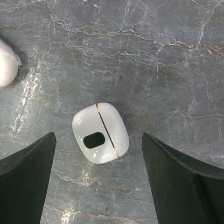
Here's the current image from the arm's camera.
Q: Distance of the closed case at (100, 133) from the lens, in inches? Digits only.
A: 6
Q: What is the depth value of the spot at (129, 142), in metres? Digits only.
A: 0.18
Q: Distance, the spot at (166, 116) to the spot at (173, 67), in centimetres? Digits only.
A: 5
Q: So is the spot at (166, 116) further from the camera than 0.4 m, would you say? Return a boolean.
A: false
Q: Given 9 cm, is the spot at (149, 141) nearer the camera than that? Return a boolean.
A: false
